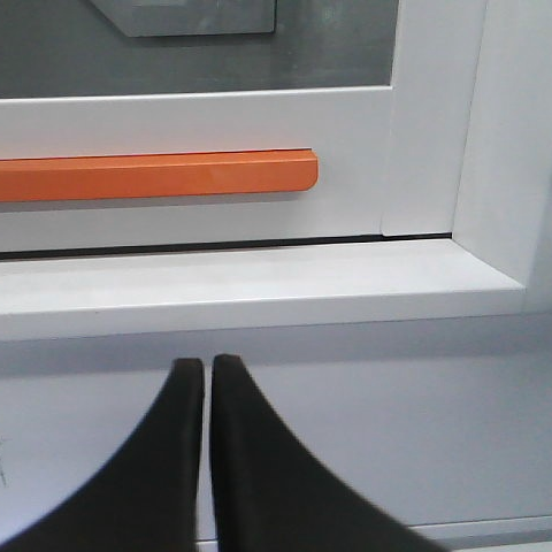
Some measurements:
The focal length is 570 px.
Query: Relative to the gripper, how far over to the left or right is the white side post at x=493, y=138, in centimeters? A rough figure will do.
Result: 18 to the right
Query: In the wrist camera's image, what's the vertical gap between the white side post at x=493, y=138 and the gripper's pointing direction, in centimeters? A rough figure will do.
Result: 1 up
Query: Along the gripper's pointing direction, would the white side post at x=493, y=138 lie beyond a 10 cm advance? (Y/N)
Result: Y.
